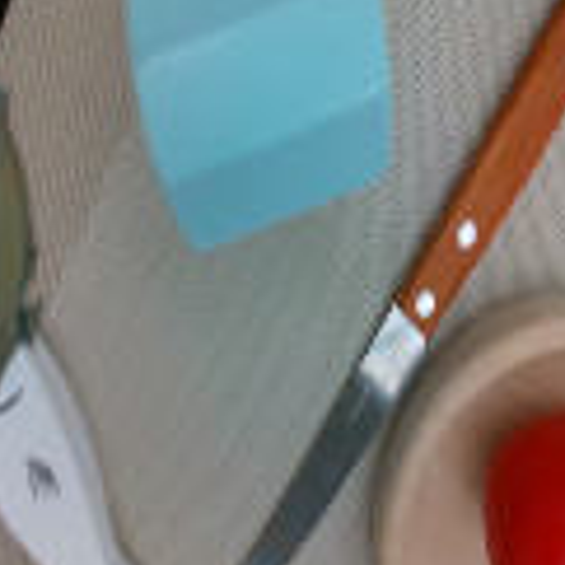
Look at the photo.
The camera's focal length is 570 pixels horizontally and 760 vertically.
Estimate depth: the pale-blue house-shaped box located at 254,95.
Close to 108 millimetres.
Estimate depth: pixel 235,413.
Close to 189 millimetres.
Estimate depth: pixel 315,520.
Close to 201 millimetres.
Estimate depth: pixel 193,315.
Close to 180 millimetres.
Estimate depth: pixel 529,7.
Close to 169 millimetres.
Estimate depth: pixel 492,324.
Close to 182 millimetres.
